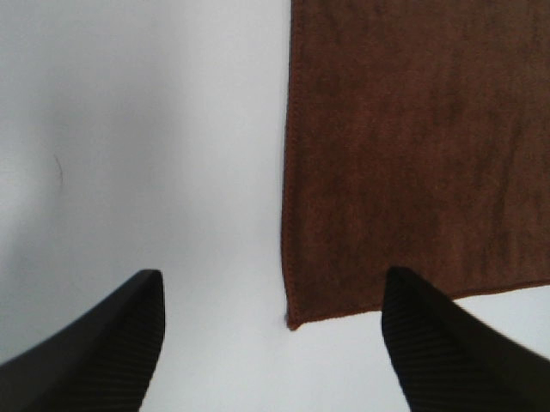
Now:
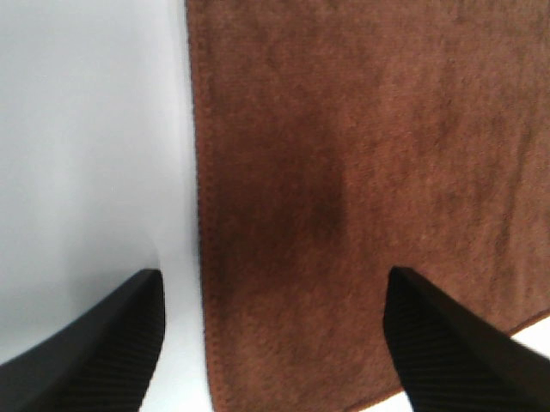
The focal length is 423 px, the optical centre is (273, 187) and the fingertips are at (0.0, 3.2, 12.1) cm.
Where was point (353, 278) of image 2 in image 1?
[384, 203]
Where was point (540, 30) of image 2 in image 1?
[526, 54]
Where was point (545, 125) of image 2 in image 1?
[532, 125]
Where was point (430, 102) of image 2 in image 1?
[442, 89]
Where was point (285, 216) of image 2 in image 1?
[340, 145]
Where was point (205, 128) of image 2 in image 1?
[296, 76]
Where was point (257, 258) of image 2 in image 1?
[320, 169]
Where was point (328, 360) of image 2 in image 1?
[362, 260]
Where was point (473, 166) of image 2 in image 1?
[474, 143]
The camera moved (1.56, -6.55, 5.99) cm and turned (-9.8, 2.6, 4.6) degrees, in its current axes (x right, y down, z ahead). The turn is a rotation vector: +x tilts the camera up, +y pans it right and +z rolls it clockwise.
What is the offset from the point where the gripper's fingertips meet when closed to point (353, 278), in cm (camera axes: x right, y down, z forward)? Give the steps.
In image 1: (384, 203)
Lens distortion: small
Corrected for the turn = (384, 203) rotated by (9.8, -2.6, -4.6) degrees = (363, 122)
Parallax in y = 122 - 278 = -156 px
Pixels from centre = 122 - 187 = -65 px
Depth = (focal length × move down - pixels from centre × move ahead) / parallax = (423 × (-6.55) - (-65) × 5.99) / (-156) = (-2770.65 - (-389.35)) / (-156) = -2381.3 / (-156) = 15.3 cm
Right of the camera = (x - centre x) × depth / focal length = (353 - 273) × 15.3 / 423 = 2.9 cm
Down from the camera = (y - centre y) × depth / focal length = (278 - 187) × 15.3 / 423 = 3.3 cm
Offset = (right, down, depth) - fingertips = (2.9, 3.3, 15.3) - (0.0, 3.2, 12.1) = (2.9, 0.1, 3.2) cm
If I closed now, would that point be between the fingertips? no
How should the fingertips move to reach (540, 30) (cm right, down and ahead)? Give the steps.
In image 1: (526, 54)
Lens distortion: small
Corrected for the turn = (526, 54) rotated by (9.8, -2.6, -4.6) degrees = (504, -47)
Parallax in y = -47 - 30 = -77 px
Pixels from centre = -47 - 187 = -234 px
Depth = (focal length × move down - pixels from centre × move ahead) / parallax = (423 × (-6.55) - (-234) × 5.99) / (-77) = (-2770.65 - (-1401.66)) / (-77) = -1368.99 / (-77) = 17.8 cm
Right of the camera ≈ 11.1 cm
Down from the camera ≈ -6.5 cm
Offset = (right, down, depth) - fingertips = (11.1, -6.5, 17.8) - (0.0, 3.2, 12.1) = (11.1, -9.7, 5.7) cm
If I closed now, would that point be between the fingertips? no
